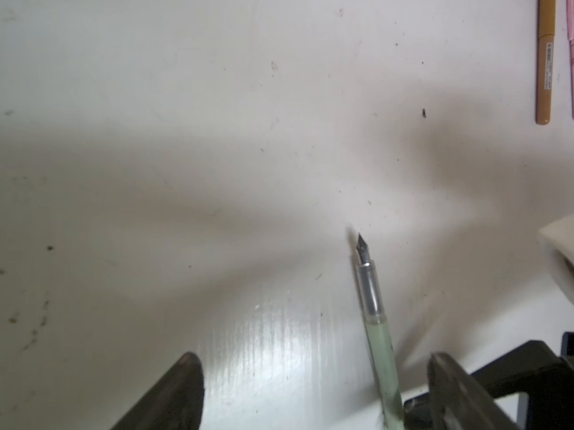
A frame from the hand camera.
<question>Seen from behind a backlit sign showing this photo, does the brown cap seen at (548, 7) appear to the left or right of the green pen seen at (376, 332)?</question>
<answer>left</answer>
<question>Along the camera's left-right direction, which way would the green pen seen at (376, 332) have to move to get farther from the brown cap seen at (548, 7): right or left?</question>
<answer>left</answer>
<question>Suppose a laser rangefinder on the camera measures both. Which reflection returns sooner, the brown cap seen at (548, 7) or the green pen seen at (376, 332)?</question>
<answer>the green pen</answer>
